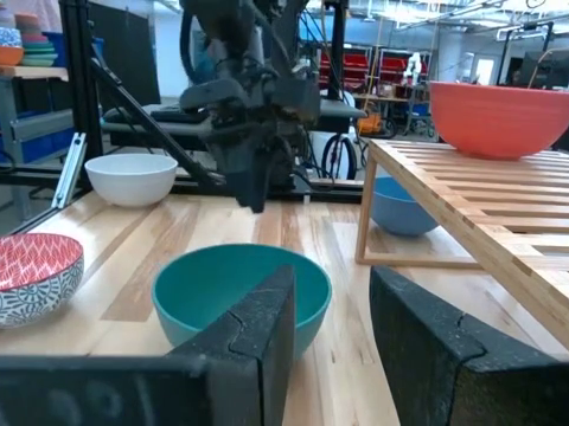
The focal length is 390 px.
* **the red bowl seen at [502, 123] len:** 123 mm
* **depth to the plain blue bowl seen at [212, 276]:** 375 mm
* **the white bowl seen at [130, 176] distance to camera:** 615 mm
